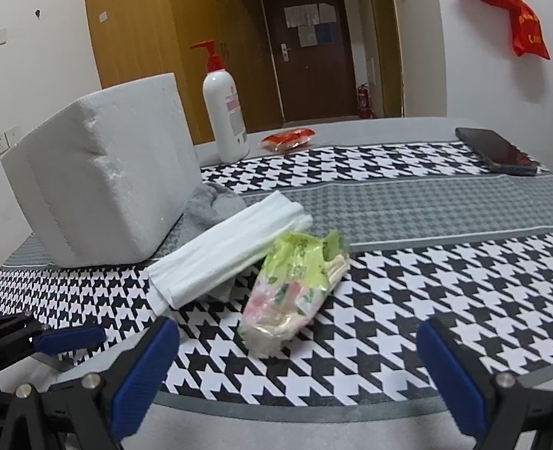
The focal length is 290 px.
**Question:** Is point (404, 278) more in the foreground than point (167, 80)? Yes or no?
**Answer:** Yes

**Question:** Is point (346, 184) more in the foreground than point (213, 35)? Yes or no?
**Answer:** Yes

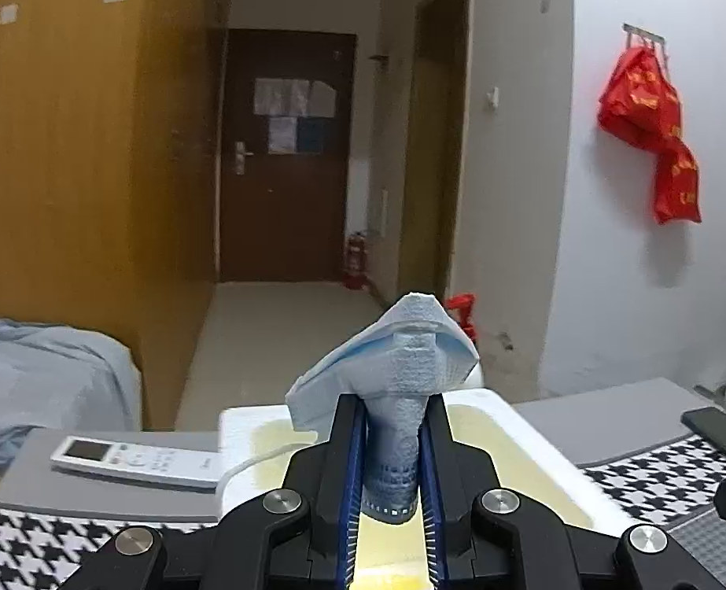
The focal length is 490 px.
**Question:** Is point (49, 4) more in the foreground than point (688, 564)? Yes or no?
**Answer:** No

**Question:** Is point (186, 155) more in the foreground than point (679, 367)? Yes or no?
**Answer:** No

